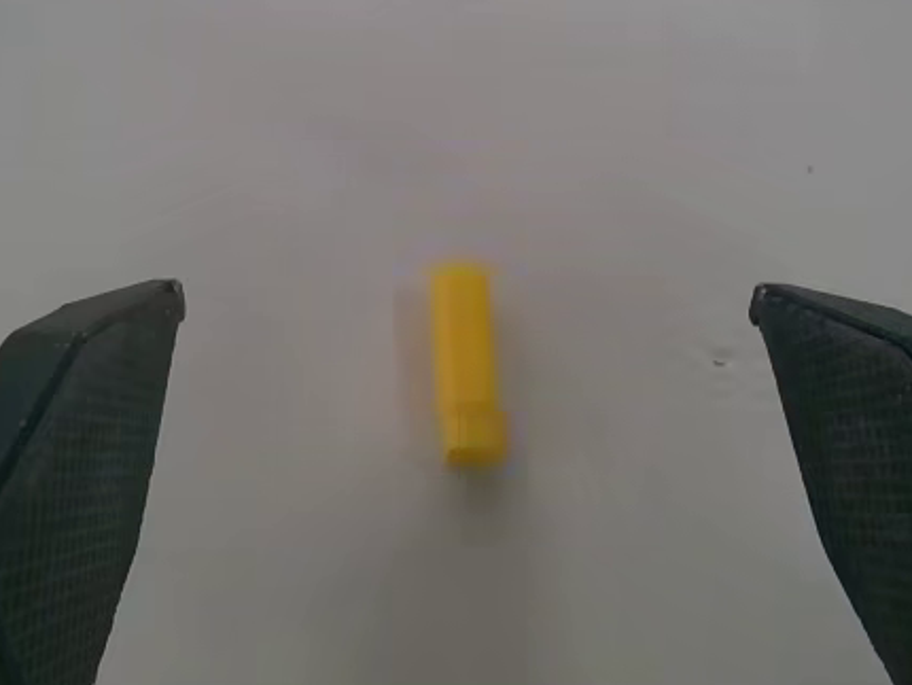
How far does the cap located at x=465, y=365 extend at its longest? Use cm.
3.4
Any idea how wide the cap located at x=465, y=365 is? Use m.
0.010
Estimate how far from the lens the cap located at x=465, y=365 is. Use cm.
13.4
